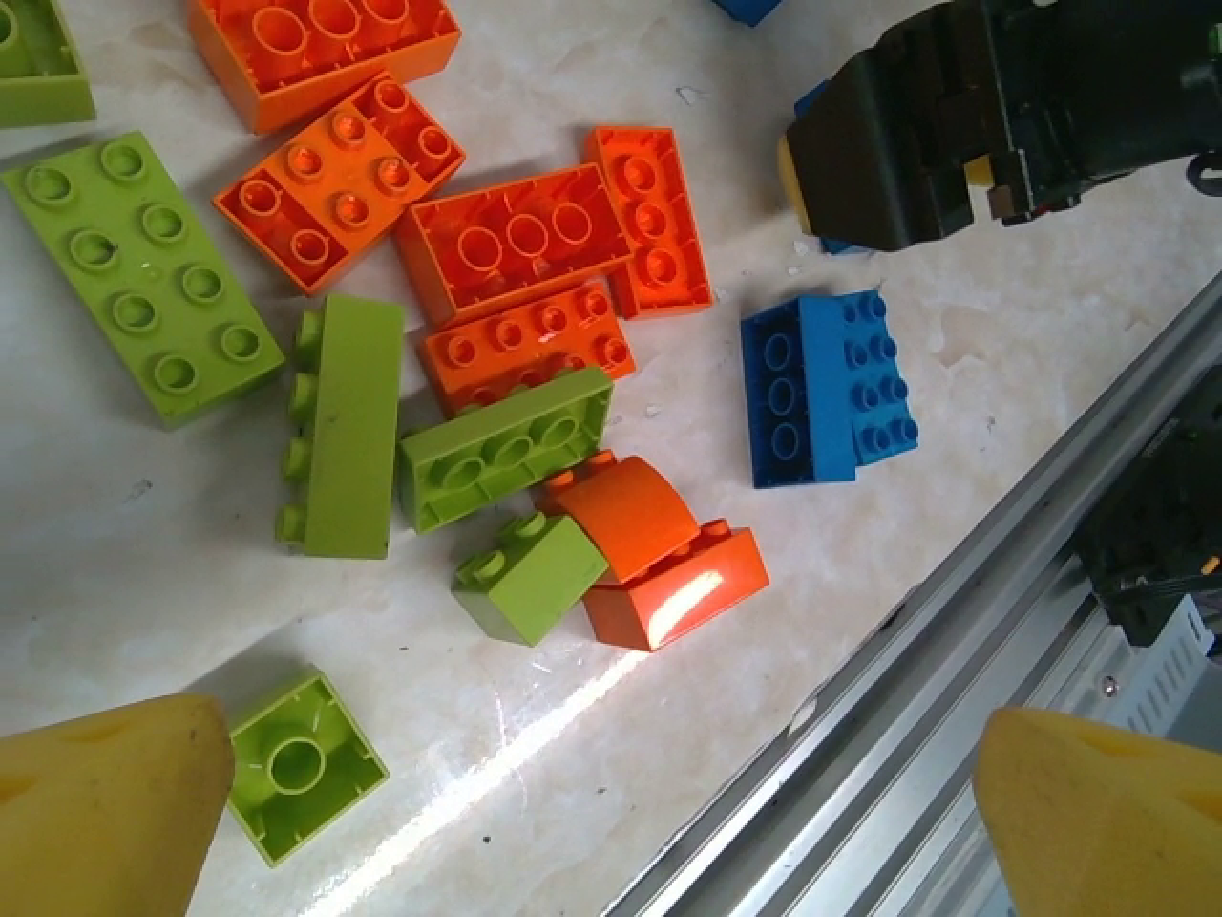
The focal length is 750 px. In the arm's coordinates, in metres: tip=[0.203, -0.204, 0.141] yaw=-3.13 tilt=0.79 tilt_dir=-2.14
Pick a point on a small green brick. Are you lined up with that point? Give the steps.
Small green brick: at (300, 765)
Where the gripper would land if it went straight down: (373, 661)
Gap right in the image ≈ -0.019 m
Gap up in the image ≈ -0.022 m
Image right, in the arm's axes = (cos(yaw), sin(yaw)) = (cos(-3.13), sin(-3.13)) = (-1.000, -0.012)
Image up, in the arm's axes = (-sin(yaw), cos(yaw)) = (0.012, -1.000)
Move = gap right * image right + gap up * image up = -0.019 * (-1.000, -0.012) + (-0.022) * (0.012, -1.000) = (0.019, 0.022) m
Target = tip + move = (0.203, -0.204) + (0.019, 0.022) = (0.222, -0.182) m
Length of the move = sqrt(0.019^2 + 0.022^2) = 0.029 m
Lined up (within 0.02 m)? 0.029 >= 0.02, so no
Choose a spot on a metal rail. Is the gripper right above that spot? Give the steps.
Metal rail: at (917, 726)
Where the gripper would land if it went straight down: (373, 661)
Gap right in the image ≈ 0.217 m
Gap up in the image ≈ -0.032 m
Image right, in the arm's axes = (cos(yaw), sin(yaw)) = (cos(-3.13), sin(-3.13)) = (-1.000, -0.012)
Image up, in the arm's axes = (-sin(yaw), cos(yaw)) = (0.012, -1.000)
Move = gap right * image right + gap up * image up = 0.217 * (-1.000, -0.012) + (-0.032) * (0.012, -1.000) = (-0.217, 0.029) m
Target = tip + move = (0.203, -0.204) + (-0.217, 0.029) = (-0.014, -0.175) m
Length of the move = sqrt((-0.217)^2 + 0.029^2) = 0.219 m
Lined up (within 0.02 m)? 0.219 >= 0.02, so no
